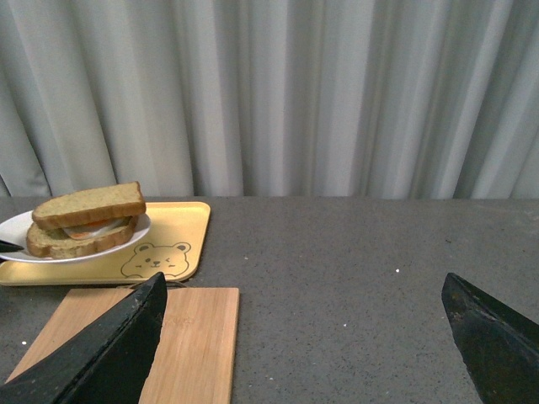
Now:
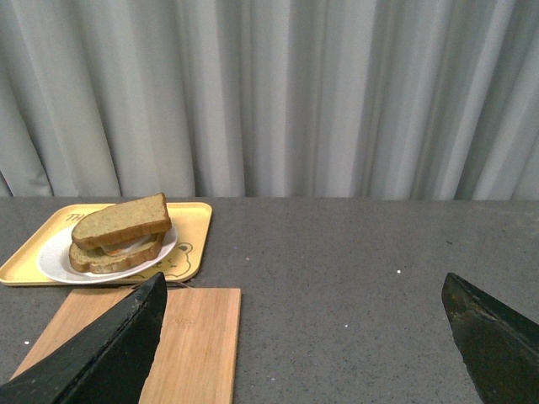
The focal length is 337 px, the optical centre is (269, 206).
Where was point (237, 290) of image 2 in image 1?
[236, 290]
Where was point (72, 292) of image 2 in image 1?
[70, 292]
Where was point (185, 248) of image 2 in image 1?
[184, 248]
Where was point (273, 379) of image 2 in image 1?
[271, 378]
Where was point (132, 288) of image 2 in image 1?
[131, 288]
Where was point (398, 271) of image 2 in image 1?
[397, 270]
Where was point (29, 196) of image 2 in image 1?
[27, 196]
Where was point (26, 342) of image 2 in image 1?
[23, 343]
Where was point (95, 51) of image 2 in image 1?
[93, 50]
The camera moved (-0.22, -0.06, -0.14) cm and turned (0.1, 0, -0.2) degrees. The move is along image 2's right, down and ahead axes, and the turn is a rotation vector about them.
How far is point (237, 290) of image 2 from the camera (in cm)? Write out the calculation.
Same point in image 1: (236, 290)
Lens distortion: small
Corrected for the turn = (236, 290) rotated by (-0.1, 0, 0.2) degrees = (236, 291)
Parallax in x = 236 − 237 = -1 px, too small to triangulate
Depth by eye ≈ 46.8 cm
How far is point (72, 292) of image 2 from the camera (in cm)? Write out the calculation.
Same point in image 1: (70, 292)
Lens distortion: small
Corrected for the turn = (70, 292) rotated by (-0.1, 0, 0.2) degrees = (70, 292)
Parallax in x = 70 − 72 = -2 px, too small to triangulate
Depth by eye ≈ 47.3 cm
